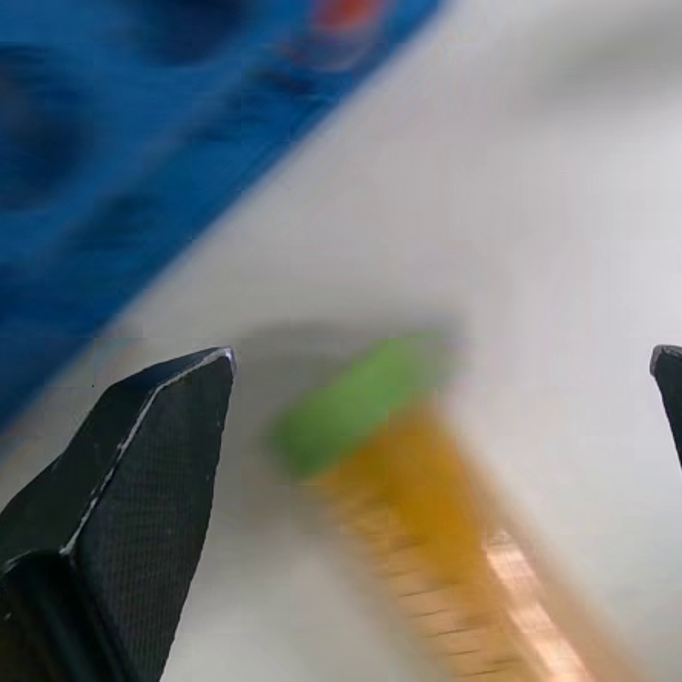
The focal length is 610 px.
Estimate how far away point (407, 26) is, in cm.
14.8
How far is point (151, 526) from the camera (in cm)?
6.9
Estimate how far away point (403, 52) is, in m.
0.150
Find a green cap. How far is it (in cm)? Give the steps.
Pixel: (360, 397)
Opposite edges: (335, 378), (375, 431)
Span in the image = sqrt((375 - 335)**2 + (431 - 378)**2) = 66 px
Physical span ~ 1.2 cm
Distance = focal length * physical span / span in the image = 610 * 1.2 / 66 = 11.1 cm
